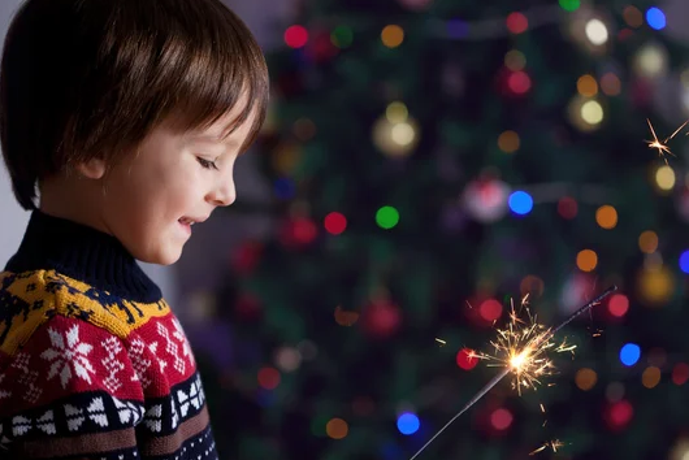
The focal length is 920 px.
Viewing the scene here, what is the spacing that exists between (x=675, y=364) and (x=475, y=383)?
0.56 m

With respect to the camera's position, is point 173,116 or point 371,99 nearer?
point 173,116

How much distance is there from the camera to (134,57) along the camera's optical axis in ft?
2.78

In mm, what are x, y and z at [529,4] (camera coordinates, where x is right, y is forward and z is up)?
(439, 2173, 534)

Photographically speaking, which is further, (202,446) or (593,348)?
(593,348)

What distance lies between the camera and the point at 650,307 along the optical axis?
7.50 ft

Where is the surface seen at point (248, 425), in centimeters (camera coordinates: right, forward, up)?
(-23, 226, -48)

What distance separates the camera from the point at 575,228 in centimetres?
218

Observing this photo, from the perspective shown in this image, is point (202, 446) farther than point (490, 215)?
No

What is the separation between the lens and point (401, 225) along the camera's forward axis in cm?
213

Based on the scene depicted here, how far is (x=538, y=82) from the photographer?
213 centimetres

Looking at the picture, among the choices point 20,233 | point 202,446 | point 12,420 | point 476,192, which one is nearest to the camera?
point 12,420

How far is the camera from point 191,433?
956mm

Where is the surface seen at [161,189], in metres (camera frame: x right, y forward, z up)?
(-0.18, 0.89, 0.04)

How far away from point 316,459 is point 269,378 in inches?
9.0

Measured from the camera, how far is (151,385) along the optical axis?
34.8 inches

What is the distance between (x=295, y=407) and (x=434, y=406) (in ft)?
1.11

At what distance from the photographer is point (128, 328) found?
0.87 meters

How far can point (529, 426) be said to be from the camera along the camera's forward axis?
7.12 feet

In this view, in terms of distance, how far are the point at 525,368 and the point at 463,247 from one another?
3.59ft

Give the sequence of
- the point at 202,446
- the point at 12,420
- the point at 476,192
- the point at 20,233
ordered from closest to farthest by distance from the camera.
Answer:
the point at 12,420 → the point at 202,446 → the point at 20,233 → the point at 476,192

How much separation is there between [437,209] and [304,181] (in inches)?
12.5

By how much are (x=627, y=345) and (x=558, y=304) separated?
24 cm
